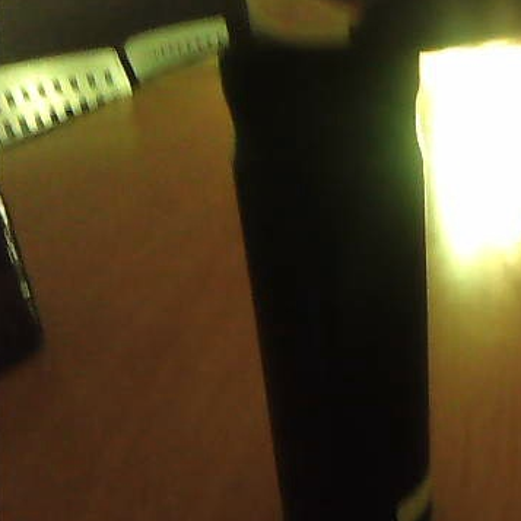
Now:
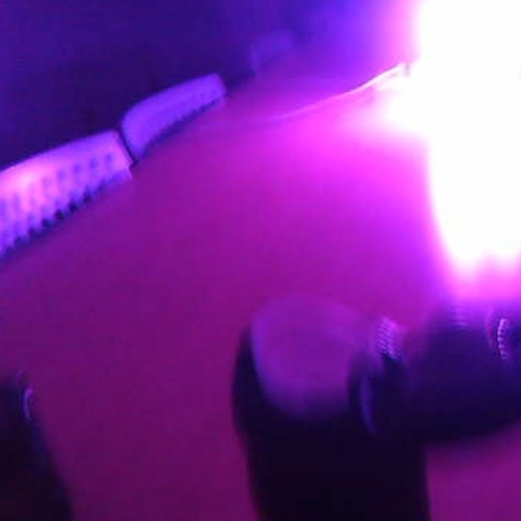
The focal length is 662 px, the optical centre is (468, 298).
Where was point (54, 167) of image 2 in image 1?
[52, 72]
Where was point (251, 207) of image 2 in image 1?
hidden
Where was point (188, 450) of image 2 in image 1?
[171, 304]
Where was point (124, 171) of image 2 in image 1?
[124, 87]
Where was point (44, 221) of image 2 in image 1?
[40, 121]
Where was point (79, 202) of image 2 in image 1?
[76, 109]
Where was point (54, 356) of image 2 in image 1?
[38, 225]
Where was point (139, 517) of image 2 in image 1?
[114, 352]
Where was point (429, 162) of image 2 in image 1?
[434, 103]
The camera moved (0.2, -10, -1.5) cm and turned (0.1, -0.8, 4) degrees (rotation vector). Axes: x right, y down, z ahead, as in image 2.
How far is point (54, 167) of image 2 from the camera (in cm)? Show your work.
In image 1: (52, 72)
Lens distortion: small
With the camera's turn undone = (52, 72) rotated by (-0.1, 0.8, -4) degrees = (50, 104)
Disparity in y = 104 - 167 = -63 px
Pixels from centre = 104 - 298 = -194 px
Depth = (focal length * move down - pixels from centre * move ahead) / disparity = (662 * (-10) - (-194) * (-1.5)) / (-63) = (-6620 - 291) / (-63) = -6911 / (-63) = 109.7 cm
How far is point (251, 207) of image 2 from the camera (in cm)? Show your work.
In image 1: hidden, so can't triangulate
Depth by eye ≈ 107.4 cm
